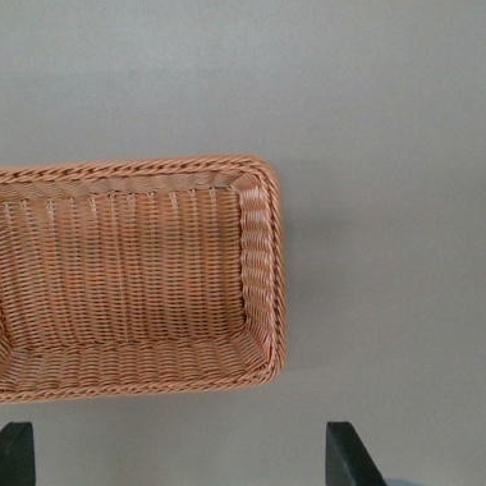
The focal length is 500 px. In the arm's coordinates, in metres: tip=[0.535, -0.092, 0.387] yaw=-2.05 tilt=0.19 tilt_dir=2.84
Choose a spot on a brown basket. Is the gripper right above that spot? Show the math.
Brown basket: pixel (104, 278)
Where the gripper would land: (190, 208)
Error right in the image ≈ -0.098 m
Error up in the image ≈ -0.076 m
Image right, in the arm's axes = (cos(yaw), sin(yaw)) = (cos(-2.05), sin(-2.05)) = (-0.461, -0.887)
Image up, in the arm's axes = (-sin(yaw), cos(yaw)) = (0.887, -0.461)
Move = error right · image right + error up · image up = -0.098 · (-0.461, -0.887) + (-0.076) · (0.887, -0.461) = (-0.022, 0.122) m
Goal = tip + move = (0.535, -0.092) + (-0.022, 0.122) = (0.513, 0.030) m
Length of the move = √((-0.022)² + 0.122²) = 0.124 m
Lined up (within 0.02 m)? 0.124 ≥ 0.02, so no
